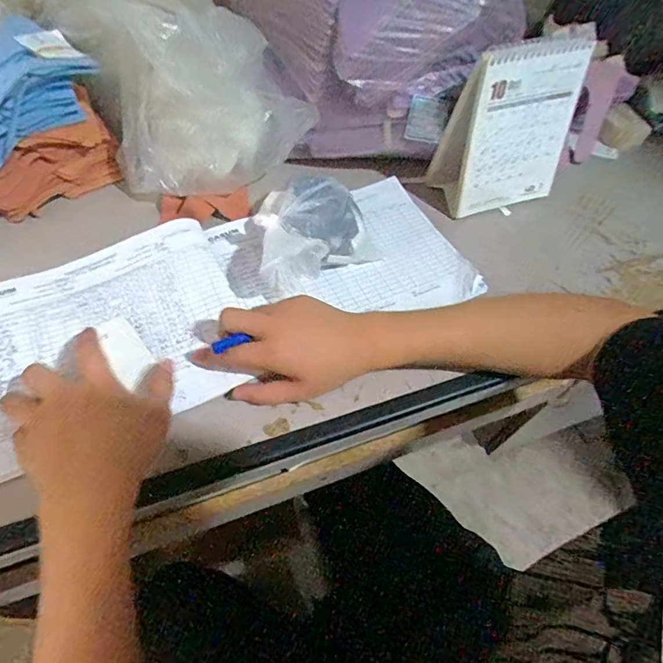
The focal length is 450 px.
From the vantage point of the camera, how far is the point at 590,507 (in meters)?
1.191

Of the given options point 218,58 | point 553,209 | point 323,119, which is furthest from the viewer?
point 553,209

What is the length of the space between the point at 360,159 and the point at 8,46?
16.26 inches

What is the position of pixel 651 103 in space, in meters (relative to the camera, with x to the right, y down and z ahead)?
(0.582, -0.416, 0.817)

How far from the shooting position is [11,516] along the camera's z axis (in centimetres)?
34.6

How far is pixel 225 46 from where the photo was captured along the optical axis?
440 mm

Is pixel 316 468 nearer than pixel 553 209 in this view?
Yes

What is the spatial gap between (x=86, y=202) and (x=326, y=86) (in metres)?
0.353

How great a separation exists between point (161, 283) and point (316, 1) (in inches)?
14.24

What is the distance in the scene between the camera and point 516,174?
598 mm

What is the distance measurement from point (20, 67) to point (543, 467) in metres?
1.334

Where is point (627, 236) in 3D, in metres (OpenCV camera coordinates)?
(0.406, -0.130, 0.616)

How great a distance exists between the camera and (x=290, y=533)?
0.648 metres

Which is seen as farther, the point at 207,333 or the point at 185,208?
the point at 185,208

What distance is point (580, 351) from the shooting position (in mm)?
422

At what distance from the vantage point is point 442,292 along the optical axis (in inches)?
20.12

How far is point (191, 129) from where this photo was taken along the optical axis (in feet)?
1.619

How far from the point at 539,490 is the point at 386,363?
103.2 cm

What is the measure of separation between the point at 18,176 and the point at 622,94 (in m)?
0.934

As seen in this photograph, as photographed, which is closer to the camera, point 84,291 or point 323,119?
point 84,291

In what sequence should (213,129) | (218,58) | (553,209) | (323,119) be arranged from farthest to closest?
(553,209), (323,119), (213,129), (218,58)

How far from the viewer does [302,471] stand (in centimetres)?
49.2

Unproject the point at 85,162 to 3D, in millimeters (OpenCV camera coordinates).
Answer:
(-295, -202, 538)
